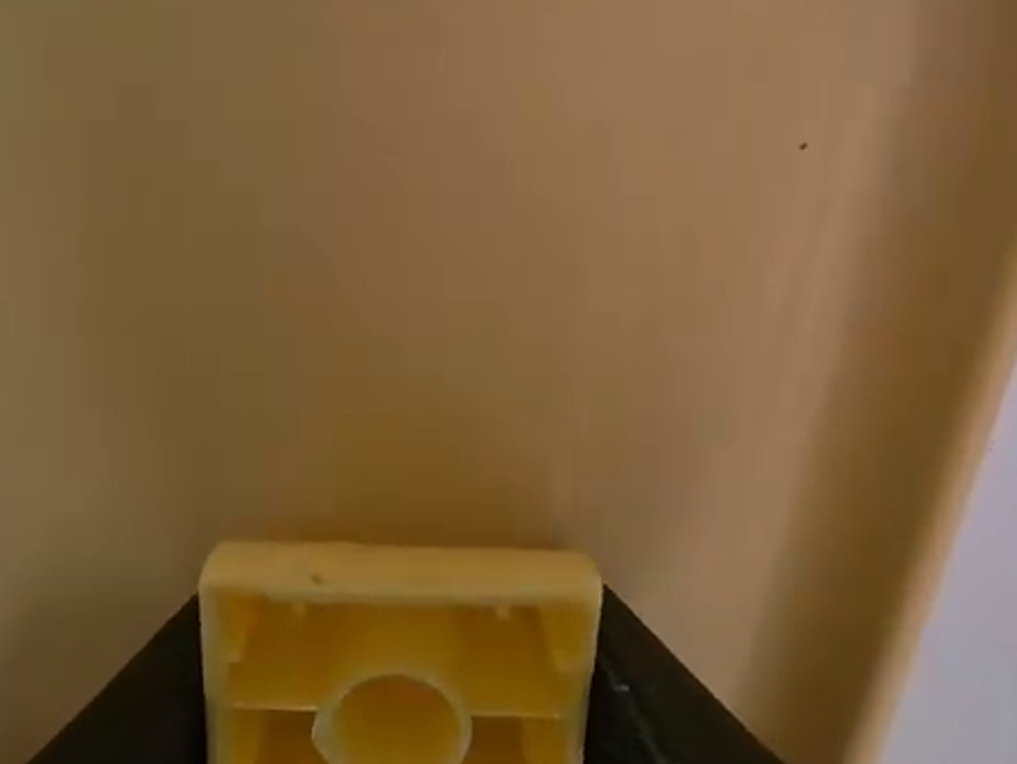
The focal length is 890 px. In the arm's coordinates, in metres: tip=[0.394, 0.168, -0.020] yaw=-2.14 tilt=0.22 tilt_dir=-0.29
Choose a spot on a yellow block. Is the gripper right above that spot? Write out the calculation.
Yellow block: at (405, 643)
Going straight down, the gripper lands at: (394, 629)
Error right in the image ≈ 0.002 m
Error up in the image ≈ 0.010 m
Image right, in the arm's axes = (cos(yaw), sin(yaw)) = (cos(-2.14), sin(-2.14)) = (-0.539, -0.842)
Image up, in the arm's axes = (-sin(yaw), cos(yaw)) = (0.842, -0.539)
Move = error right × image right + error up × image up = 0.002 × (-0.539, -0.842) + 0.010 × (0.842, -0.539) = (0.007, -0.007) m
Target = tip + move = (0.394, 0.168) + (0.007, -0.007) = (0.401, 0.161) m
Distance to move = √(0.007² + (-0.007)²) = 0.010 m
Lined up (within 0.02 m)? 0.010 < 0.02, so yes
